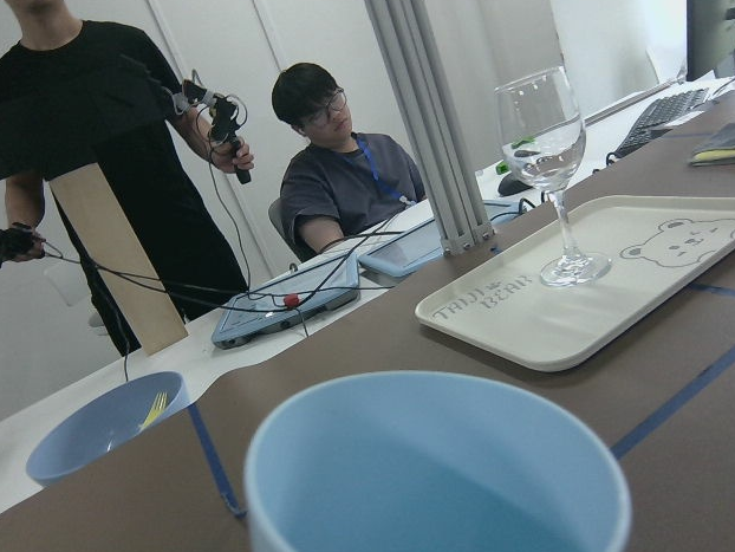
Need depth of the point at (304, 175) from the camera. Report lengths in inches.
63.5 inches

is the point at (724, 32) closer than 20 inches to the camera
No

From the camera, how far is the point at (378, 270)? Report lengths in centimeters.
102.2 centimeters

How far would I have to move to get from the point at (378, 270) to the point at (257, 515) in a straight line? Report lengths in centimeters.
90.5 centimeters

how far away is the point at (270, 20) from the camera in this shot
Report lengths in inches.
94.3 inches

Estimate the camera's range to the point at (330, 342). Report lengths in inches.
24.6 inches

